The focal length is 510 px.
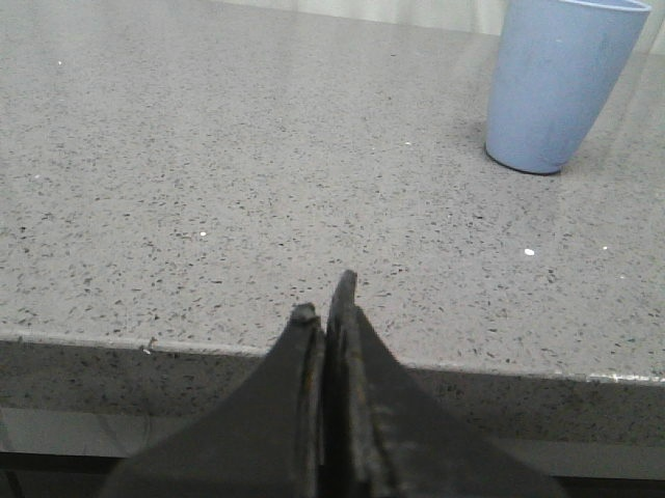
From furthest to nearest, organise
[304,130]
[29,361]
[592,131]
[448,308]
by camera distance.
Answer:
[592,131]
[304,130]
[448,308]
[29,361]

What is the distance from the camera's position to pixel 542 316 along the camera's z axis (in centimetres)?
21.9

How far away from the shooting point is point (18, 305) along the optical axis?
19.0cm

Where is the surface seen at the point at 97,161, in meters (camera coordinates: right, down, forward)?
(-0.134, -0.037, 0.291)

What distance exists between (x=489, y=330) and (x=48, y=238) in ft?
0.64

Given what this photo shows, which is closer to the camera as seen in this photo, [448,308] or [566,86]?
[448,308]

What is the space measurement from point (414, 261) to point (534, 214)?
0.320 feet

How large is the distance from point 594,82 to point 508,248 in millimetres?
117

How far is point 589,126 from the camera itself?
0.32 meters

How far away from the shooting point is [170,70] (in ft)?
1.46

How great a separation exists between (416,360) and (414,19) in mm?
649

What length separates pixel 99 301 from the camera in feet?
0.65

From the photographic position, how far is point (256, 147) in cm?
33.1

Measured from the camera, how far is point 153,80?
16.41 inches

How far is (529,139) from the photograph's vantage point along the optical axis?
1.069 feet

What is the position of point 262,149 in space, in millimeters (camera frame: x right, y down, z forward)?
(-46, -49, 329)

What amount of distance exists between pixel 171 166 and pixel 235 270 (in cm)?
10.5

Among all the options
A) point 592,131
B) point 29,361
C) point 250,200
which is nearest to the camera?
point 29,361

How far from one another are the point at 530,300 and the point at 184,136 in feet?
0.76

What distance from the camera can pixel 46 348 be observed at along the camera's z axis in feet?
0.59

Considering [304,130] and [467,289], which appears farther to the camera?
[304,130]

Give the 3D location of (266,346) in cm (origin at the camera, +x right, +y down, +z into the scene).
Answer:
(-2.4, 4.4, 18.7)

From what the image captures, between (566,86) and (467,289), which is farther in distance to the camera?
(566,86)
